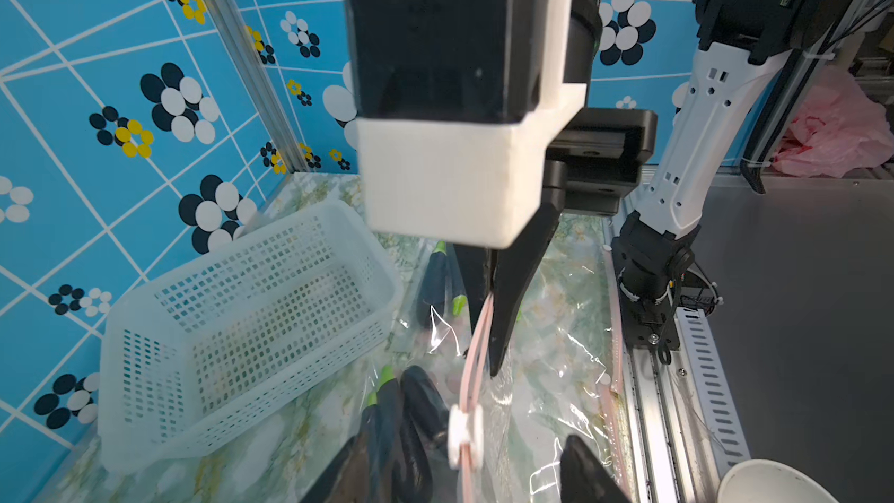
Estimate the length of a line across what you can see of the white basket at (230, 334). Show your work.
True span ≈ 25.2 cm
Edges: (196, 260), (271, 412)
Span in pixels = √((271 - 196)² + (412 - 260)²) = 169 px
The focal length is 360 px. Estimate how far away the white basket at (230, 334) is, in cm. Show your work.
Distance from the camera = focal length · true span / span in pixels = 360 · 25.2 / 169 = 53.7 cm
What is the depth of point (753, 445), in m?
0.413
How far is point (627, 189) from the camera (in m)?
0.153
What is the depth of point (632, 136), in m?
0.131
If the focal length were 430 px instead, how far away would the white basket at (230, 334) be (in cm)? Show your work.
Distance from the camera = focal length · true span / span in pixels = 430 · 25.2 / 169 = 64.1 cm
